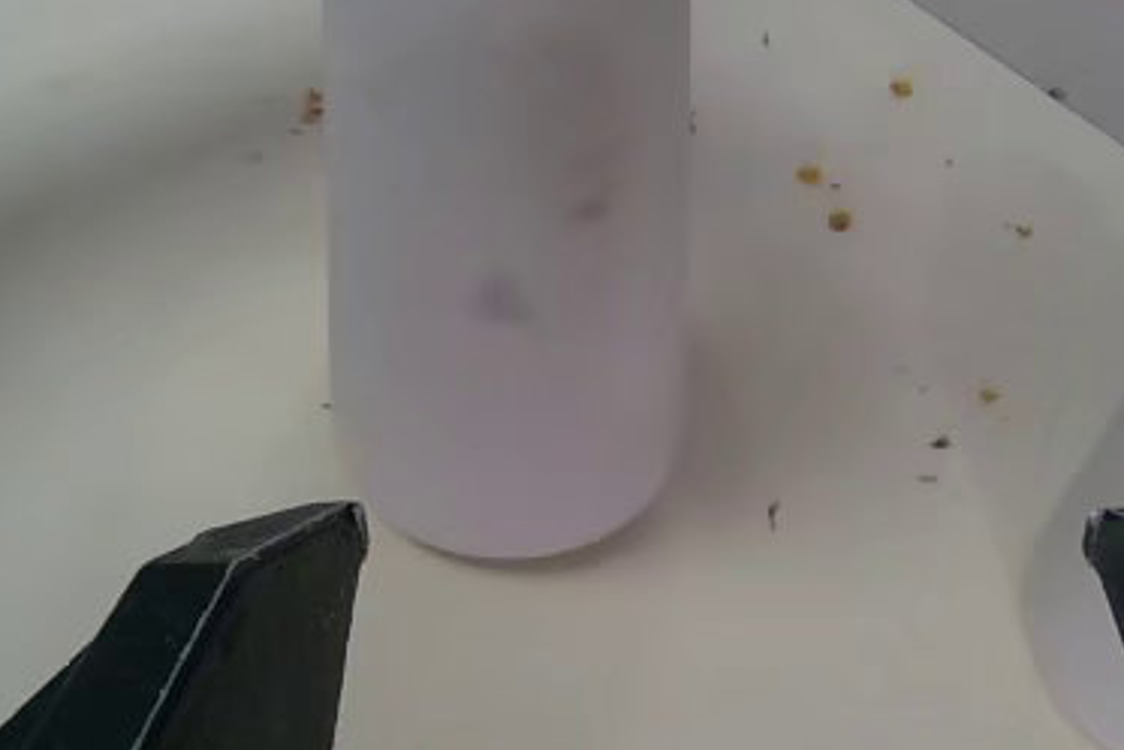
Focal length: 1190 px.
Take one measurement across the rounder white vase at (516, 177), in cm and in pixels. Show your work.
Actual span ≈ 6.2 cm
Edge pixels: (329, 177), (685, 177)
Span in pixels = 685 - 329 = 356 px
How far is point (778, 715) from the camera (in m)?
0.260
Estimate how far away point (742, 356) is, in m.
0.316
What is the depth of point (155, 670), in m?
0.067
